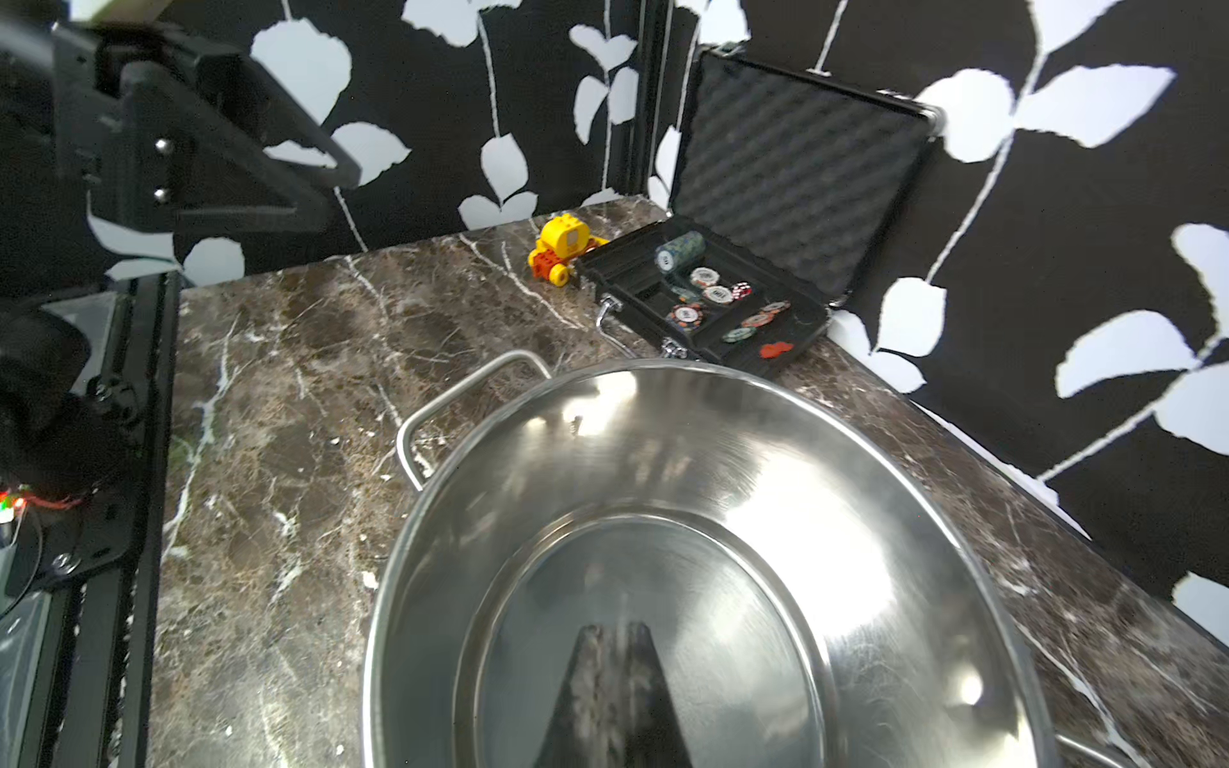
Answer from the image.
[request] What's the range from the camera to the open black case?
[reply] Close to 21.1 in.
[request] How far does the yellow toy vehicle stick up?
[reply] It's 2.6 in tall.
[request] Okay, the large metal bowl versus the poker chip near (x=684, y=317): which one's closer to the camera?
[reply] Should be the large metal bowl.
